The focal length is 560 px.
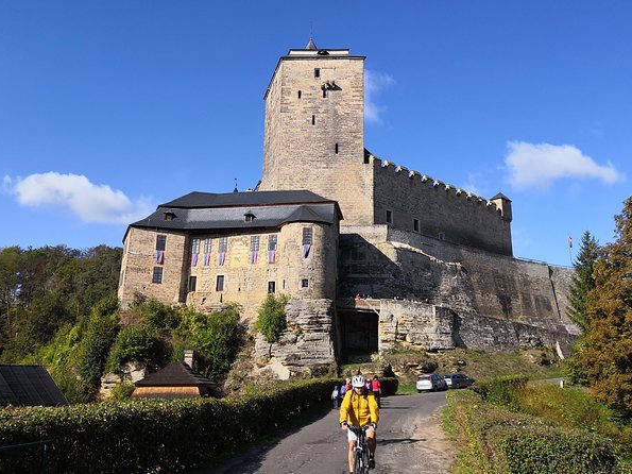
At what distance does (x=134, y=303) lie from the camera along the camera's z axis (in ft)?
124

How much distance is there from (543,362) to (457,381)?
14.8 m

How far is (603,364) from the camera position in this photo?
19.7 meters

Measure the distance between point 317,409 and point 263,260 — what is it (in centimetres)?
1915

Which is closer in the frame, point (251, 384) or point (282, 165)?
point (251, 384)

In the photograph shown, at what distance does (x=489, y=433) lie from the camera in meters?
8.62

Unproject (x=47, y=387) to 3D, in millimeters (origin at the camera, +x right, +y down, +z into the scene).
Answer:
(-10623, 5942, 22182)

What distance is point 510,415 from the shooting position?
31.4 feet

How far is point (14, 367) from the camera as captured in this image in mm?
21492

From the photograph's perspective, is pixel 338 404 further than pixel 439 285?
No

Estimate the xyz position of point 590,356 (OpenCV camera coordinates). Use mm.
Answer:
(10091, 4399, 20348)

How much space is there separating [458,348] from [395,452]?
28.0m

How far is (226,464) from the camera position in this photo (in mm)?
11342

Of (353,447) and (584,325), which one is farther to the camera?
(584,325)

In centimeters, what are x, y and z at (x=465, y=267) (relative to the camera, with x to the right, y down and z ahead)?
(1424, 288, 5273)

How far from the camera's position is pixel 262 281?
3828 cm

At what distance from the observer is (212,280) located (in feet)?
130

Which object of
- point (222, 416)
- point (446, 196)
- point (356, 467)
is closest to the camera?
point (356, 467)

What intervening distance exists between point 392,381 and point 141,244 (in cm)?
2073

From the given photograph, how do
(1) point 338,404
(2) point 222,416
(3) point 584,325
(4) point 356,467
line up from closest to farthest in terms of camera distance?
(4) point 356,467
(2) point 222,416
(1) point 338,404
(3) point 584,325

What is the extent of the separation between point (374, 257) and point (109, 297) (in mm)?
20152

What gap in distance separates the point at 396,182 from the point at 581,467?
149ft

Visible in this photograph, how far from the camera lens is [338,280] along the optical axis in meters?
43.8
